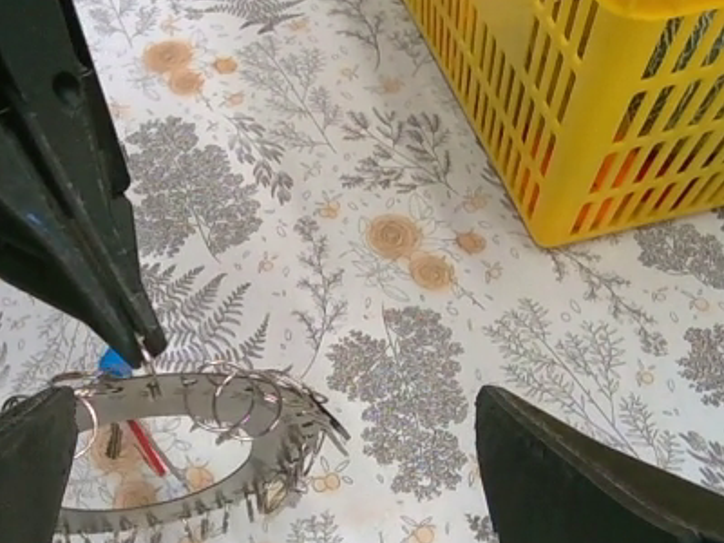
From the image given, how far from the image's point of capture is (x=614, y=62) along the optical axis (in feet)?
1.158

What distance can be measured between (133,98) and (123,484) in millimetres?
340

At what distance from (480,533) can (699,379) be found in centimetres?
17.5

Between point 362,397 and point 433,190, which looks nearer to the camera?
point 362,397

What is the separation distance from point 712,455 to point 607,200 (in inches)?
6.57

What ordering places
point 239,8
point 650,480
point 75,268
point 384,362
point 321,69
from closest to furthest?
1. point 650,480
2. point 75,268
3. point 384,362
4. point 321,69
5. point 239,8

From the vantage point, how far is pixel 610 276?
509 millimetres

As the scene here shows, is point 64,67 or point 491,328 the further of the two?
point 491,328

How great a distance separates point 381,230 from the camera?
1.726ft

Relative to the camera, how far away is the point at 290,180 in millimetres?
552

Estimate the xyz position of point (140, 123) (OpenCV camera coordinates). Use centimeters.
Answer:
(-18.5, -12.3, 58.4)

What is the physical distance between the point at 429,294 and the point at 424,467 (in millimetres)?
124

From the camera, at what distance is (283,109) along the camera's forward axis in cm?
59.6

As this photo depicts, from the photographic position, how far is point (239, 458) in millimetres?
423

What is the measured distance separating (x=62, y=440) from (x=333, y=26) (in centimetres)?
58.4

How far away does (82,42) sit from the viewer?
9.13 inches

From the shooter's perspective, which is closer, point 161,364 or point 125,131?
point 161,364

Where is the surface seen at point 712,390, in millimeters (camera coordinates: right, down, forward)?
(216, 74, 462)

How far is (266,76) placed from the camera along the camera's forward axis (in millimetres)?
619

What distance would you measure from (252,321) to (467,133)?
0.776 feet

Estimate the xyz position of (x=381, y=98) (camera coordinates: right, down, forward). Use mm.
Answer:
(14, -143, 604)

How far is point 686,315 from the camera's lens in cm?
49.2

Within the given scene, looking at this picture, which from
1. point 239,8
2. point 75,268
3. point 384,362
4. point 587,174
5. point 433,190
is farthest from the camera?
point 239,8
